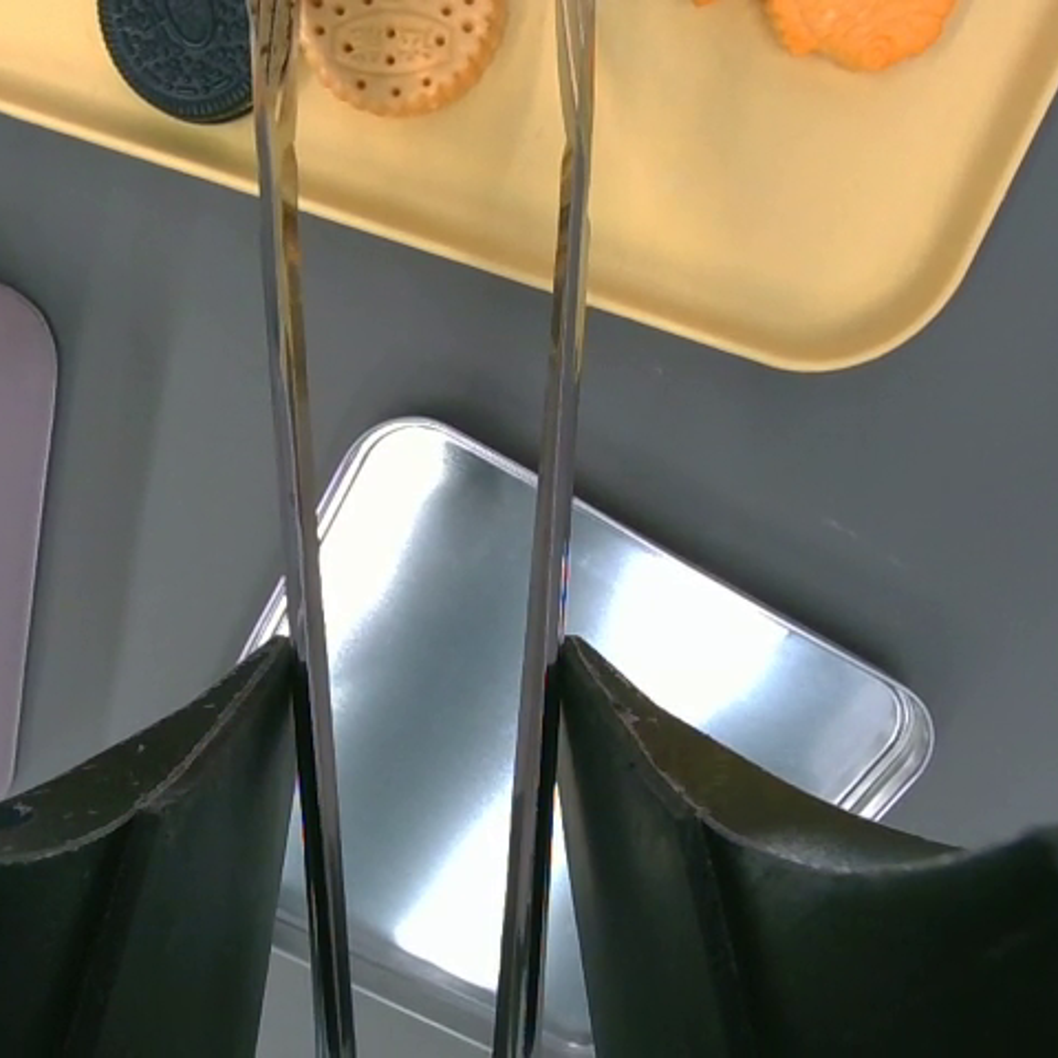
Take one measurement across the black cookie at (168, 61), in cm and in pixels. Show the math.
Actual span ≈ 3.2 cm
Edge pixels: (115, 61), (247, 61)
Apparent span = 247 - 115 = 132 px
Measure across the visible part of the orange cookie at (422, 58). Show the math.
Actual span ≈ 4.3 cm
Edge pixels: (307, 58), (490, 58)
Apparent span = 490 - 307 = 183 px
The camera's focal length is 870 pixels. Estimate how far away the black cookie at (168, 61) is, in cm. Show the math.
Distance = focal length × actual span / apparent span = 870 × 3.2 / 132 = 21.1 cm
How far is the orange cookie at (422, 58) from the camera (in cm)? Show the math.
Distance = focal length × actual span / apparent span = 870 × 4.3 / 183 = 20.4 cm
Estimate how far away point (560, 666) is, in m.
0.14
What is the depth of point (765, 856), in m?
0.06
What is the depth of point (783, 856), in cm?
6.0
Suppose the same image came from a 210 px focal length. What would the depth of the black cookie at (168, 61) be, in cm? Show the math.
Distance = focal length × actual span / apparent span = 210 × 3.2 / 132 = 5.1 cm
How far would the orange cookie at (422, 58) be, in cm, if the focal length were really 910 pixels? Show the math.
Distance = focal length × actual span / apparent span = 910 × 4.3 / 183 = 21.4 cm
